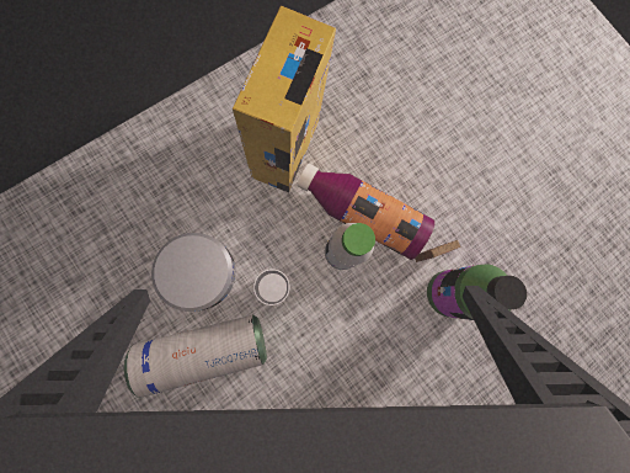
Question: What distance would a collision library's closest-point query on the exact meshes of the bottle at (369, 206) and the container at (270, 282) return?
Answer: 0.085 m

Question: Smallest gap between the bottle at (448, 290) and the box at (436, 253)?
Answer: 0.021 m

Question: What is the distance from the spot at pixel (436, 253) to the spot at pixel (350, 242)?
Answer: 0.113 m

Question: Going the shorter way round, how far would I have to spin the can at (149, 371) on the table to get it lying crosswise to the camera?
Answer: 14°

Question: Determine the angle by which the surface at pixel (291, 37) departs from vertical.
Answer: 90°

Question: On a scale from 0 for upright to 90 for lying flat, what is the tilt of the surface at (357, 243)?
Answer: 90°

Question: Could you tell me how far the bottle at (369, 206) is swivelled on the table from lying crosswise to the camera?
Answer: 28°

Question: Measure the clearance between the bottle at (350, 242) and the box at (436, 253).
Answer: 0.066 m

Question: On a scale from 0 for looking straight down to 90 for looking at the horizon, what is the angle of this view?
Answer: 11°

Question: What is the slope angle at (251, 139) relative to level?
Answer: 90°

